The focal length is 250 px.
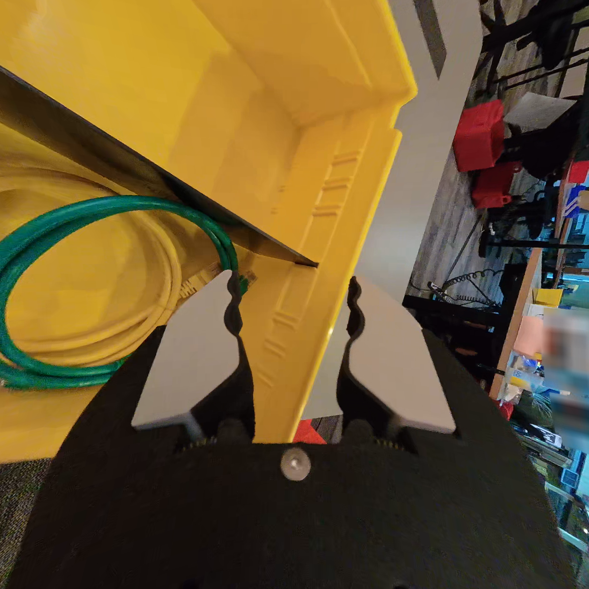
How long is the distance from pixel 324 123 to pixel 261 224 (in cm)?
10.8

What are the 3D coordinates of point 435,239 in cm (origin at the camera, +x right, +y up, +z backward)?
(131.3, 51.2, -229.7)

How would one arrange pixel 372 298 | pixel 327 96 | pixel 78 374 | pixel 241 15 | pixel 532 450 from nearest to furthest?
pixel 372 298 → pixel 78 374 → pixel 241 15 → pixel 327 96 → pixel 532 450

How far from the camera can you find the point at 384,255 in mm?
395

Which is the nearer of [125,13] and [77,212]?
[77,212]

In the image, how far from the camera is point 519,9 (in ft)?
8.366

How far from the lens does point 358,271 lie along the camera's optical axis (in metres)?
0.357

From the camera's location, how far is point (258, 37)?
17.8 centimetres

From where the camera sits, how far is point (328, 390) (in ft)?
1.185

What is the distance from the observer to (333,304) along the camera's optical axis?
17.0 centimetres

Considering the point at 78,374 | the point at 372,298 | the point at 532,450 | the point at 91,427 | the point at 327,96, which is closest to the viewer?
the point at 91,427

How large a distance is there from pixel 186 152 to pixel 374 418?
20.4cm

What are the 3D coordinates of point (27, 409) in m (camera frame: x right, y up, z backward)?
(-0.136, -0.059, -0.126)

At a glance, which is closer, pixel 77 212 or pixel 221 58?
pixel 77 212

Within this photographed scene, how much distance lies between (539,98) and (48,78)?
3821 millimetres

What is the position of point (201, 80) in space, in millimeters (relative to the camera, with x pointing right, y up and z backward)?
(-67, 154, -177)

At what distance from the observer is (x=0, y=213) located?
0.126 m

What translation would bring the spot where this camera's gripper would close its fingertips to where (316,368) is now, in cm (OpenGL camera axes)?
(1.4, -6.0, -2.3)

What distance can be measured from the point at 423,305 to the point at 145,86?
1.644 meters

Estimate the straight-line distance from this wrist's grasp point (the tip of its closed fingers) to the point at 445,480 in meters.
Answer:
0.110

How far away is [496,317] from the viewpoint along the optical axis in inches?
49.13

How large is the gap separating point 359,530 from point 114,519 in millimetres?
41

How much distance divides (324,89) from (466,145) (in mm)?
2580

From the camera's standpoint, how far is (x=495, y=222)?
3.180 meters

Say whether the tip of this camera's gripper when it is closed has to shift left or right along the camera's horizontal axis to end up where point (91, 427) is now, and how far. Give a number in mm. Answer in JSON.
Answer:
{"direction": "left", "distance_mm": 48}

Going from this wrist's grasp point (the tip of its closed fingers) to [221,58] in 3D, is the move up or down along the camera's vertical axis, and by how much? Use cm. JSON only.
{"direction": "up", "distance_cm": 16.4}
